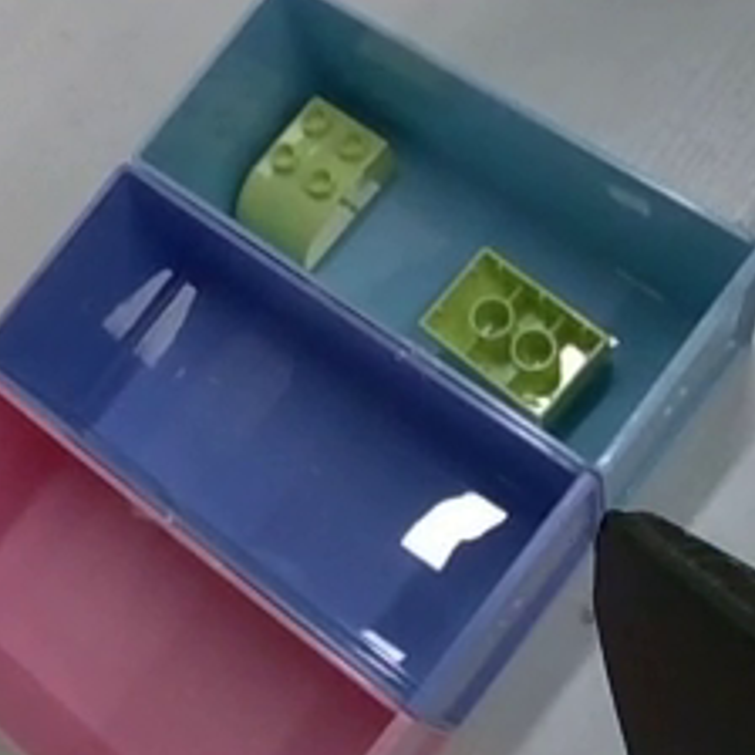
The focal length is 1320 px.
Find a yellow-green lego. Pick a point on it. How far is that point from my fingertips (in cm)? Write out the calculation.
Where the fingertips would meet: at (193, 543), depth: about 14.9 cm
Yellow-green lego: at (321, 170), depth: about 42.2 cm
Forward = object depth - fingertip depth = 42.2 - 14.9 = 27.3 cm
Right of the fingertips: about 3.0 cm
Down from the fingertips: about -8.9 cm
Distance = sqrt(forward^2 + right^2 + down^2) = sqrt(27.3^2 + 3.0^2 + (-8.9)^2) = 28.9 cm
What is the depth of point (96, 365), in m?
0.434
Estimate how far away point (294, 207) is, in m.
0.426
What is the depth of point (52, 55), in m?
0.498
